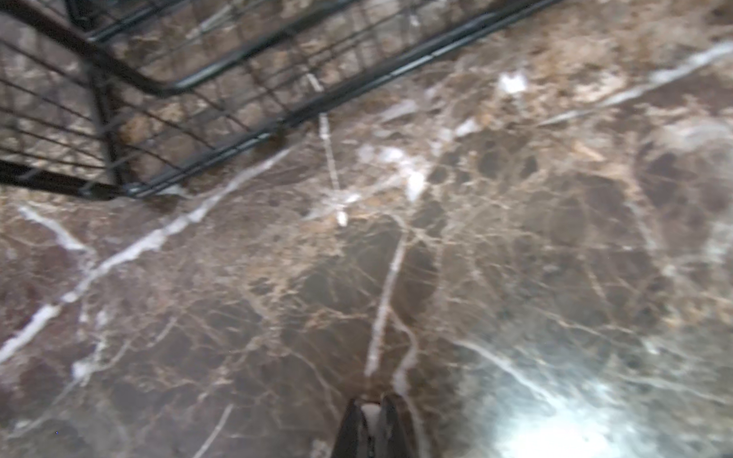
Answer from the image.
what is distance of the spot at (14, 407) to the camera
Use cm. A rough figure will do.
11 cm.
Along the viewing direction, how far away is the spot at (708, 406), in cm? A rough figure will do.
8 cm.
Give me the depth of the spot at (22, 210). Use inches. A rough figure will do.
5 in.
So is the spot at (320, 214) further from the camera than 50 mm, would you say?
Yes.
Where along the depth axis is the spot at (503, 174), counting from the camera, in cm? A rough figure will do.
9 cm.
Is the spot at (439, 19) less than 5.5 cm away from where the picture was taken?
No.
